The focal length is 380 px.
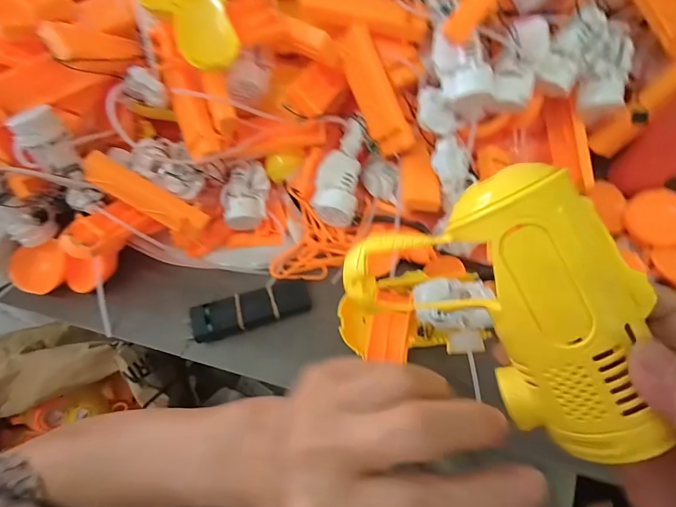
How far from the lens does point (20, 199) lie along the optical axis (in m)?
0.346

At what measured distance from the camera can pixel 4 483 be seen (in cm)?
21.5

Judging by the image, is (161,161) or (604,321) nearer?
(604,321)

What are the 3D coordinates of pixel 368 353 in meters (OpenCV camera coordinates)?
(0.027, 0.087, 0.331)

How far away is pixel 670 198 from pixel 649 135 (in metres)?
0.068

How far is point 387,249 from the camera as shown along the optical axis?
36.3 centimetres

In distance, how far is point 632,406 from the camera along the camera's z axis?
15.3 centimetres

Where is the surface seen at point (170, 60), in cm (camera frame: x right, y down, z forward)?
(-14.0, -16.1, 31.5)

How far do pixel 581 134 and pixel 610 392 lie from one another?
0.973ft

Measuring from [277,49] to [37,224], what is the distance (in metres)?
0.278

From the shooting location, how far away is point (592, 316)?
15.3 cm

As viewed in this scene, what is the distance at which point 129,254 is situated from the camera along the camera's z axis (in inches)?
14.78

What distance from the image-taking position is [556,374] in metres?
0.162

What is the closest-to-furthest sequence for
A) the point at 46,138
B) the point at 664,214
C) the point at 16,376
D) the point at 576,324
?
the point at 576,324, the point at 46,138, the point at 664,214, the point at 16,376

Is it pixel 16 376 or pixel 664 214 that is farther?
pixel 16 376

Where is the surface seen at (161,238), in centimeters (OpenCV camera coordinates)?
(-17.5, -1.5, 37.3)

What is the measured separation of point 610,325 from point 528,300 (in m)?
0.033

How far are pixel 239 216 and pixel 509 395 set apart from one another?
0.910ft

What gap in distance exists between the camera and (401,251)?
0.367 metres

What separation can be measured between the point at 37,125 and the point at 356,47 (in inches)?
10.98

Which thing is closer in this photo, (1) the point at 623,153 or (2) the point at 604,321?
(2) the point at 604,321

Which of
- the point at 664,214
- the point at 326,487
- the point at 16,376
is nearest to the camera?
the point at 326,487

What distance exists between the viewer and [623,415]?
0.155 m
